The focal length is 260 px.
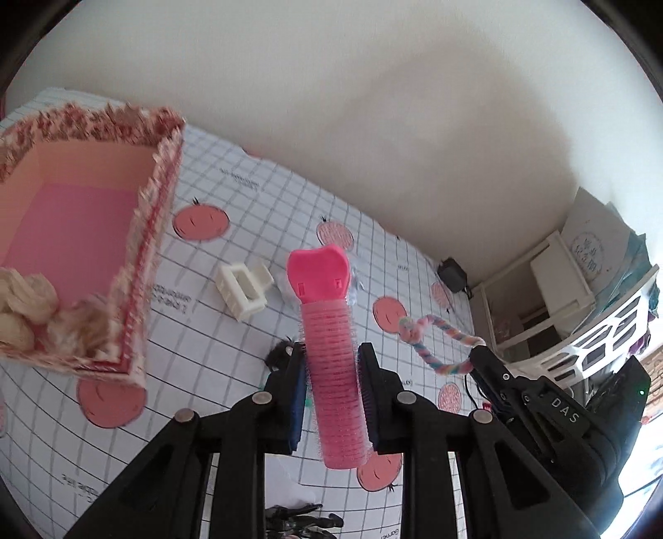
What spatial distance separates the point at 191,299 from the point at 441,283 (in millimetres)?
457

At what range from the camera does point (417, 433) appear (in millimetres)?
61

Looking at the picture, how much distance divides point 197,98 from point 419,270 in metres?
0.522

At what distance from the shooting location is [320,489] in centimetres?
19.2

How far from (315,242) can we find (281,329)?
13.8 centimetres

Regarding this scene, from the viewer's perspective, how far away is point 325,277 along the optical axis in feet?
0.372

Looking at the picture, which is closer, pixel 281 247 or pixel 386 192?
pixel 281 247

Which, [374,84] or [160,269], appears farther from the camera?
[374,84]

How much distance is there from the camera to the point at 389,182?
461mm

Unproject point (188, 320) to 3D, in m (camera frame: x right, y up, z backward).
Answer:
(-0.132, -0.034, -0.212)

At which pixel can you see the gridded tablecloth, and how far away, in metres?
(216,339), 0.219 metres

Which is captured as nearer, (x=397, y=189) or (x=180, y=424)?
(x=180, y=424)

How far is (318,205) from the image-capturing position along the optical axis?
39.0cm

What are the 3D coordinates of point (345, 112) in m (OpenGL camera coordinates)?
(0.028, 0.290, -0.361)

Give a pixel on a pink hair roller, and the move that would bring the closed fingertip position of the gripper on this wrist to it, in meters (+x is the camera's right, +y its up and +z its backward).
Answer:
(329, 344), offset (0.000, 0.009, 0.021)

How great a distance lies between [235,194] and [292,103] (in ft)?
0.632

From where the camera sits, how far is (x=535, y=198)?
0.408m

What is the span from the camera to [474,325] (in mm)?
560

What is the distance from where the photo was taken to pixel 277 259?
0.300 m
